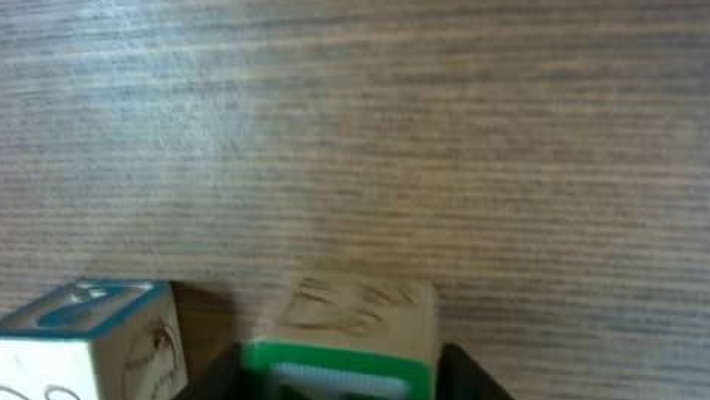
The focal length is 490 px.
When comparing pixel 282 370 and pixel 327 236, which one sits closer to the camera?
pixel 282 370

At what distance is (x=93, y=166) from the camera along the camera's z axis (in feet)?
0.366

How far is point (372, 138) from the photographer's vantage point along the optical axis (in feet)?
0.325

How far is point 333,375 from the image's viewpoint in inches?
3.06

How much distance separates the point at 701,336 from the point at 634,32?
0.061 meters

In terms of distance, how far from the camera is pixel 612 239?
96 mm

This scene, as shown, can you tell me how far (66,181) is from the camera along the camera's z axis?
11.4 cm

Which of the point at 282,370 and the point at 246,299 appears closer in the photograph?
the point at 282,370

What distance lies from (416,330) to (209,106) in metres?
0.063

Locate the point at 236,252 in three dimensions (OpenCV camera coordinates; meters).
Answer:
(-0.027, 0.012, 0.110)

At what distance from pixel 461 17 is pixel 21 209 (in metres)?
0.113

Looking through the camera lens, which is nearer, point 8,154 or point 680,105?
point 680,105

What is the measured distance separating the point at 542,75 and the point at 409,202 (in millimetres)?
35

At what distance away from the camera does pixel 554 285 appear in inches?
3.92

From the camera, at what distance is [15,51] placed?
4.26 inches

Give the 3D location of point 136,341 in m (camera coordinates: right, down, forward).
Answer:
(-0.045, 0.029, 0.098)

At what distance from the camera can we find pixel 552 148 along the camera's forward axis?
0.094 m

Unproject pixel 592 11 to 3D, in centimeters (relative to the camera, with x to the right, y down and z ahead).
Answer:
(4.3, -3.4, 8.7)

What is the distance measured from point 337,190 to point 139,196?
0.047 metres

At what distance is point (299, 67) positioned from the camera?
0.098m

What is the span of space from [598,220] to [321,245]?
0.056 m
